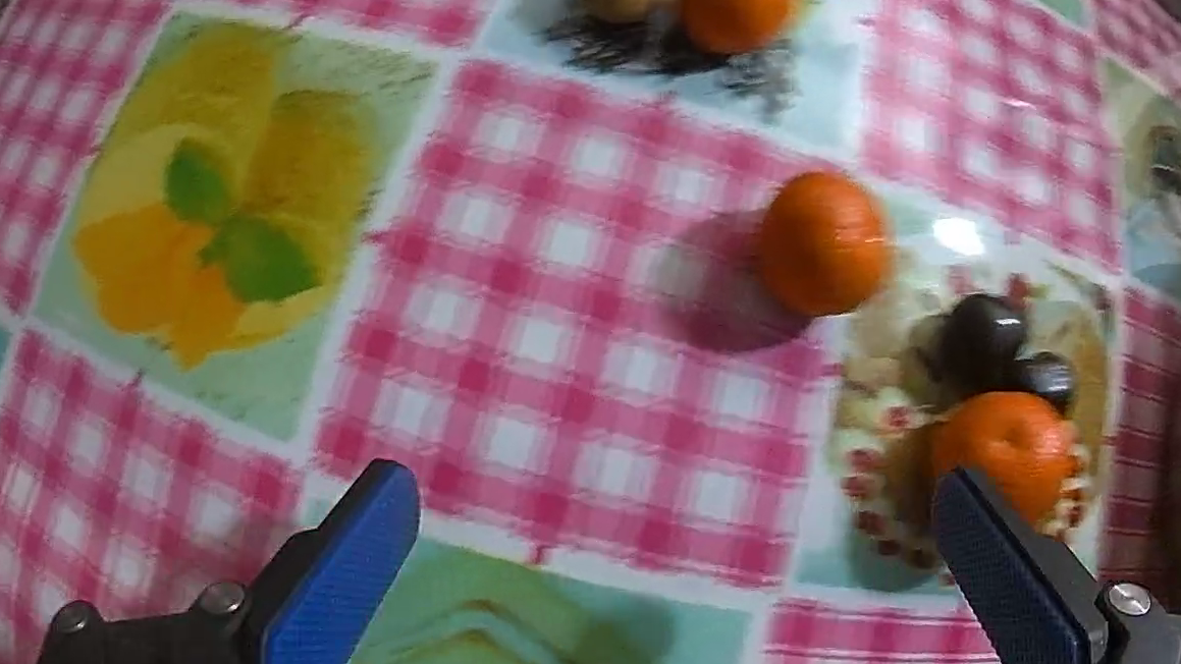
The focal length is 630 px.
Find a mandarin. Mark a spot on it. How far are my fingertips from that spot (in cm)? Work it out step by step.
Where the fingertips would meet: pixel (670, 443), depth ≈ 13.1 cm
Mandarin: pixel (822, 237), depth ≈ 14.2 cm
Forward = object depth − fingertip depth = 14.2 − 13.1 = 1.1 cm
Right of the fingertips ≈ 3.5 cm
Down from the fingertips ≈ -4.5 cm
Straight-line distance = √(forward² + right² + down²) = √(1.1² + 3.5² + (-4.5)²) = 5.8 cm
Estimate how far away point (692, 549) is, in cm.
14.5
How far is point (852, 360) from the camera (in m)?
0.17
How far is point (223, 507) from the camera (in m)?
0.12
